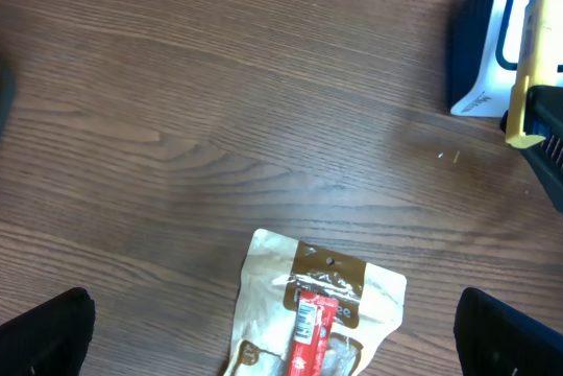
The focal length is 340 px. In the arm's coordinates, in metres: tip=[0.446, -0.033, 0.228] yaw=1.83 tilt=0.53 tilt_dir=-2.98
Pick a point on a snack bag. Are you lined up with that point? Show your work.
Snack bag: pixel (290, 266)
Where the gripper would land: (255, 241)
Error right in the image ≈ 0.033 m
Error up in the image ≈ -0.023 m
Image right, in the arm's axes = (cos(yaw), sin(yaw)) = (cos(1.83), sin(1.83)) = (-0.256, 0.967)
Image up, in the arm's axes = (-sin(yaw), cos(yaw)) = (-0.967, -0.256)
Move = error right * image right + error up * image up = 0.033 * (-0.256, 0.967) + (-0.023) * (-0.967, -0.256) = (0.014, 0.038) m
Goal = tip + move = (0.446, -0.033) + (0.014, 0.038) = (0.460, 0.005) m
Distance to move = sqrt(0.014^2 + 0.038^2) = 0.040 m
Lined up (within 0.02 m)? 0.040 >= 0.02, so no
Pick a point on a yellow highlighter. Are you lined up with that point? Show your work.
Yellow highlighter: pixel (542, 41)
Where the gripper would land: (255, 241)
Error right in the image ≈ 0.174 m
Error up in the image ≈ 0.134 m
Image right, in the arm's axes = (cos(yaw), sin(yaw)) = (cos(1.83), sin(1.83)) = (-0.256, 0.967)
Image up, in the arm's axes = (-sin(yaw), cos(yaw)) = (-0.967, -0.256)
Move = error right * image right + error up * image up = 0.174 * (-0.256, 0.967) + 0.134 * (-0.967, -0.256) = (-0.174, 0.134) m
Goal = tip + move = (0.446, -0.033) + (-0.174, 0.134) = (0.272, 0.101) m
Distance to move = sqrt((-0.174)^2 + 0.134^2) = 0.220 m
Lined up (within 0.02 m)? 0.220 >= 0.02, so no
